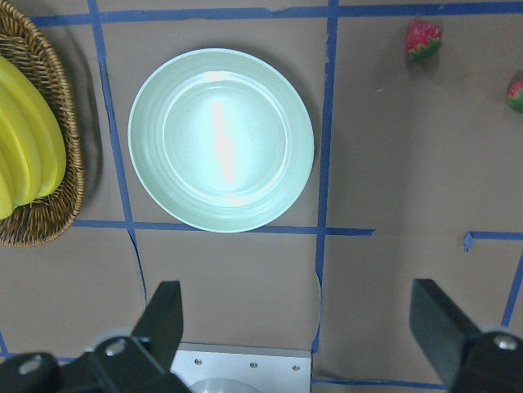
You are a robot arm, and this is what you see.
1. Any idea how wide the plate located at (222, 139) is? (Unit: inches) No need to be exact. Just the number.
8
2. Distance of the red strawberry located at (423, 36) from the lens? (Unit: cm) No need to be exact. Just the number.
34
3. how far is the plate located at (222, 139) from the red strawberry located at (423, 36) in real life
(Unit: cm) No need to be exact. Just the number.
22
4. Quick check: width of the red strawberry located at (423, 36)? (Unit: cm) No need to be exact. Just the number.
3
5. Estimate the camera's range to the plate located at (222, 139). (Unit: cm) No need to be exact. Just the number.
41
